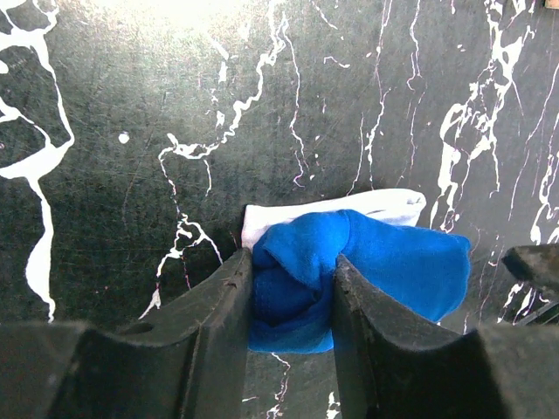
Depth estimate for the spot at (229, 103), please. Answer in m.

approx. 0.130 meters

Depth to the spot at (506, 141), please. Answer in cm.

approx. 23.3 centimeters

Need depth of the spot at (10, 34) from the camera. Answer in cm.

approx. 9.5 centimeters

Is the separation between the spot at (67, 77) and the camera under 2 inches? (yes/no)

no

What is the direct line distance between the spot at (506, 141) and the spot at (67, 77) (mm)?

approx. 239 millimeters

